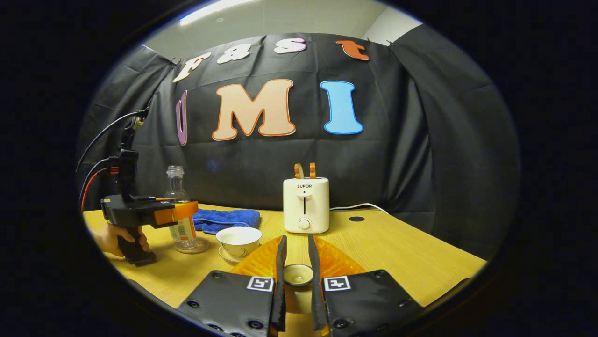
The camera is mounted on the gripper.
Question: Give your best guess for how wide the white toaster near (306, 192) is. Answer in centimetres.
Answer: 12.8

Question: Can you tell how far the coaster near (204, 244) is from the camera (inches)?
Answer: 10.8

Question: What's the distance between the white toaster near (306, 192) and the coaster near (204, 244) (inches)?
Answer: 12.2

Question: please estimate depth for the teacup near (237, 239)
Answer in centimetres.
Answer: 25.2

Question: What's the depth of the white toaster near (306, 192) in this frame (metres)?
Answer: 0.384

